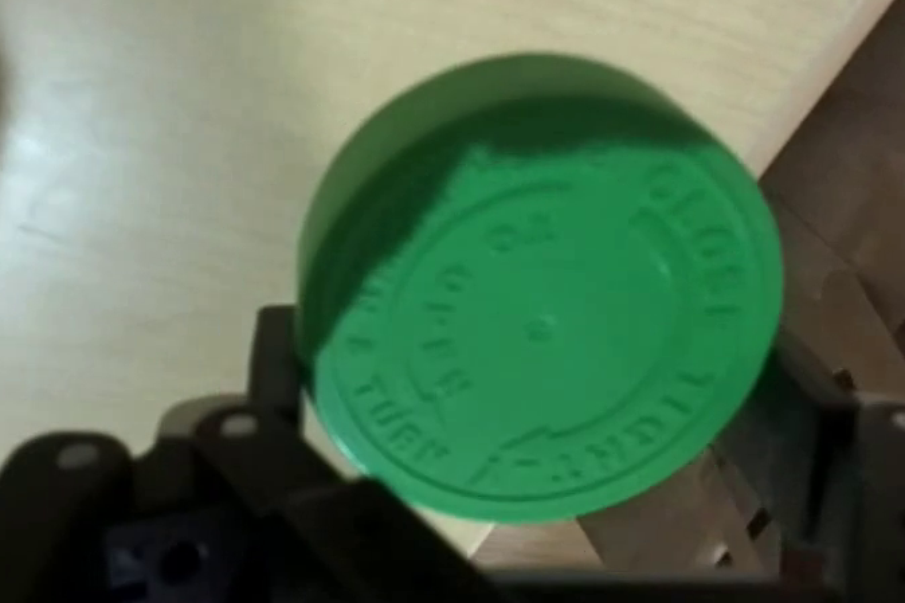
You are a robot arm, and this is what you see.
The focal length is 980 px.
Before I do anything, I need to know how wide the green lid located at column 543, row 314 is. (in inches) 2.7 in
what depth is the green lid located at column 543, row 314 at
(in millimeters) 141 mm
